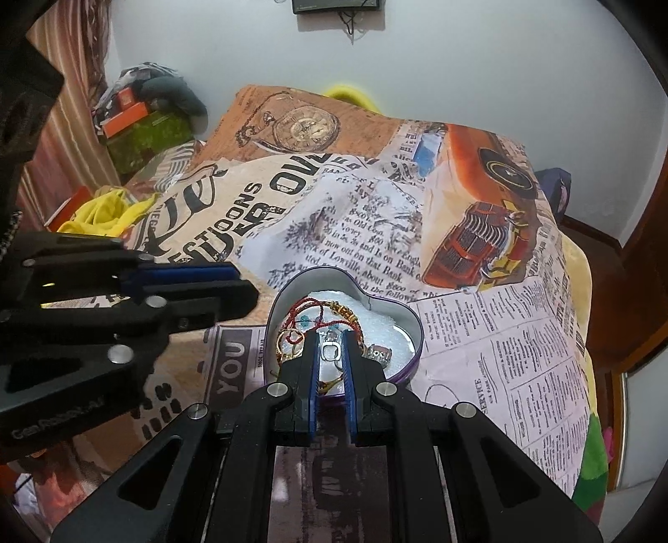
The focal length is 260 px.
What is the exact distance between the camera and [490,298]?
186mm

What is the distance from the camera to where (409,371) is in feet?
0.44

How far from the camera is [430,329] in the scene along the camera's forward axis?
0.18 meters

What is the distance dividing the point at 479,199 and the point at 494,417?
348mm

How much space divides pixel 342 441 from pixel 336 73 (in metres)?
1.35

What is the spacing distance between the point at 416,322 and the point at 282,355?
8.4cm

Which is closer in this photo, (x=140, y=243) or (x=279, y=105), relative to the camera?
(x=140, y=243)

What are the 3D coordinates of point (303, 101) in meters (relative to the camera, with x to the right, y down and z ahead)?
(-0.049, -0.376, 0.460)

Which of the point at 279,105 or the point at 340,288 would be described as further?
the point at 279,105

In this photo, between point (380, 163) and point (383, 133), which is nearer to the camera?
point (380, 163)

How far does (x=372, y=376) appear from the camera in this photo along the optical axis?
8.6 centimetres

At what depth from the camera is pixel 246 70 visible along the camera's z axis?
101.3cm

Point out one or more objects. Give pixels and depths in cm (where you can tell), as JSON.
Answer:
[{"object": "silver ring", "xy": [382, 354]}, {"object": "red thread bracelet", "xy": [309, 317]}, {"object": "heart-shaped tin", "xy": [411, 334], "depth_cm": 14.8}, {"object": "small silver square pendant", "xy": [330, 352], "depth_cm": 15.1}]

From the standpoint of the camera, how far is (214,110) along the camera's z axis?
1.24 meters

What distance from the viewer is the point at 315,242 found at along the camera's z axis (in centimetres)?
22.7

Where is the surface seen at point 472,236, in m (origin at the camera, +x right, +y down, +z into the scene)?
(0.149, -0.040, 0.229)

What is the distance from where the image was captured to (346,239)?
0.741 ft

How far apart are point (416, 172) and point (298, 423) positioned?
17.10 inches
